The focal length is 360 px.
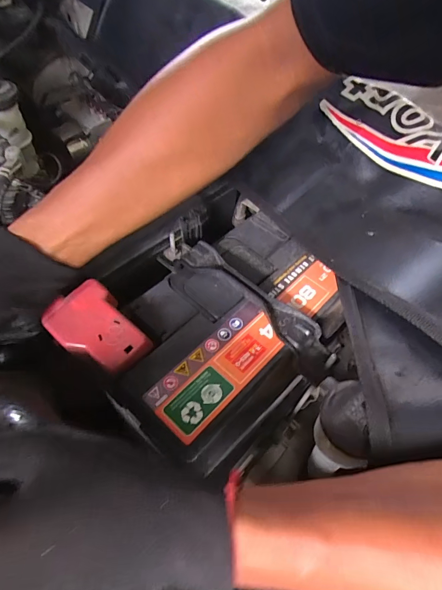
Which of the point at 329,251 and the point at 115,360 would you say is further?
the point at 329,251

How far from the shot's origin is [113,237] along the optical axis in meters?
0.31

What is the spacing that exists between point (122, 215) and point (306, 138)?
25.4 cm

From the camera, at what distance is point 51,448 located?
179 mm

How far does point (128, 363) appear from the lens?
12.06 inches

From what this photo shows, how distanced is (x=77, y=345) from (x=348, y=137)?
364mm

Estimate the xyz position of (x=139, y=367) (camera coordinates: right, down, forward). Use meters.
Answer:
(-0.071, 0.063, 0.314)

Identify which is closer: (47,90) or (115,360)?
(115,360)

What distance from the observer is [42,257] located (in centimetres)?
29.0

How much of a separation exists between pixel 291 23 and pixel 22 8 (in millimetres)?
531

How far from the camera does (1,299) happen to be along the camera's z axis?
0.28m

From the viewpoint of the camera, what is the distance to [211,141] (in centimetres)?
28.2

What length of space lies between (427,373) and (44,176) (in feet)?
1.28

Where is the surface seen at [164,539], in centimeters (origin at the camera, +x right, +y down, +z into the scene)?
(-2.7, 11.4, 16.6)

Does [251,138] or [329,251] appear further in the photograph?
[329,251]

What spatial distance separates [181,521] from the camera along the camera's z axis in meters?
0.17

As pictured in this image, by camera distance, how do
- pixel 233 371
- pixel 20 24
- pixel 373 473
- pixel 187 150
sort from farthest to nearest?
pixel 20 24 → pixel 233 371 → pixel 187 150 → pixel 373 473

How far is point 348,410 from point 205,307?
0.16 metres

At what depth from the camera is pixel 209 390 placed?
11.93 inches

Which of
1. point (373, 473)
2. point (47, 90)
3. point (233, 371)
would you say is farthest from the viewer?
point (47, 90)

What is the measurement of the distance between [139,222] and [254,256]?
0.457ft

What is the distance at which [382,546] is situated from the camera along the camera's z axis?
168 millimetres

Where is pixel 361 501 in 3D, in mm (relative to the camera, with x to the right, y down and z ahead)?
(74, 109, 187)
